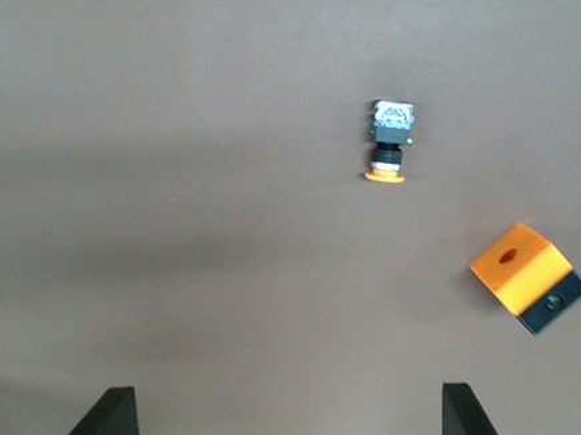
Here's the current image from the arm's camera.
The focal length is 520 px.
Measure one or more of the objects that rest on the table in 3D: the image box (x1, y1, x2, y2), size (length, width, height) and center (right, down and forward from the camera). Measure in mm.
orange and black block: [365, 99, 413, 184]; [78, 39, 24]; [95, -74, 502] mm

